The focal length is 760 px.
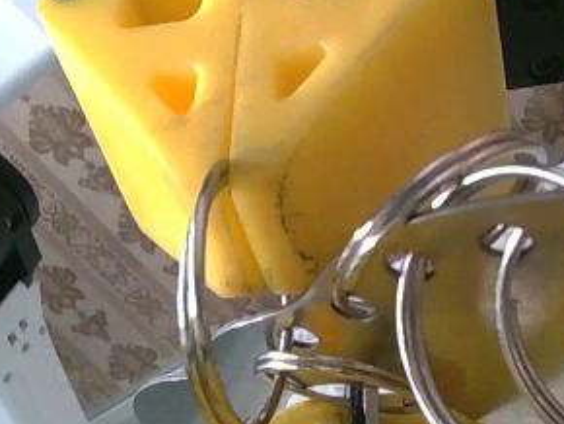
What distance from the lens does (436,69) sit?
7.3 centimetres

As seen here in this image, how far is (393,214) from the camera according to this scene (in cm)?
7.2

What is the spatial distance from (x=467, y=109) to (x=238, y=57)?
0.024 m

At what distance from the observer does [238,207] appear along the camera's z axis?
0.067 m

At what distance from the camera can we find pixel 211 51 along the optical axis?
0.074 meters

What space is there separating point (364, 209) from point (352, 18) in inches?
0.72

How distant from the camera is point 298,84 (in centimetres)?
7.2

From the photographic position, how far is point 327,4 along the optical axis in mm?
72

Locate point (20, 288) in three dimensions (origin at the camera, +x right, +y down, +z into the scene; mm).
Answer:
(-143, 41, 435)

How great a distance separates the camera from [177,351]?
929 mm

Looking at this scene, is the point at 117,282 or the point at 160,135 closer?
the point at 160,135

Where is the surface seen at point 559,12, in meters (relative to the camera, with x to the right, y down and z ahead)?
(0.049, -0.035, 0.128)

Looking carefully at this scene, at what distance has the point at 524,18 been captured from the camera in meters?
0.130

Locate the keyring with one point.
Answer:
(201, 302)

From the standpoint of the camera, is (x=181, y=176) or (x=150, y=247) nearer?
(x=181, y=176)

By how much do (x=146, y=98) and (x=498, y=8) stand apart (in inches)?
3.15

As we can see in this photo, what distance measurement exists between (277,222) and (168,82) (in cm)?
1.9
